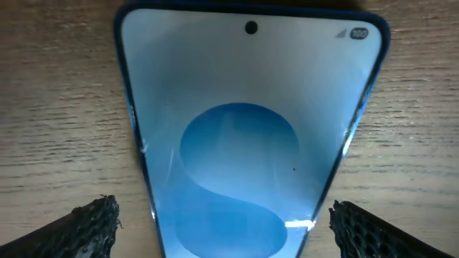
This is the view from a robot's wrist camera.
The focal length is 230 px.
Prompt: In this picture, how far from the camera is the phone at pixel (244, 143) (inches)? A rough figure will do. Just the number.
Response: 3

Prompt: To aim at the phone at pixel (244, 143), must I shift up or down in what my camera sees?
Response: up

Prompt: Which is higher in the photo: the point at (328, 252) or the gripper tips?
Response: the gripper tips

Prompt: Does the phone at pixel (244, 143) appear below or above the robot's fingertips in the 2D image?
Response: above

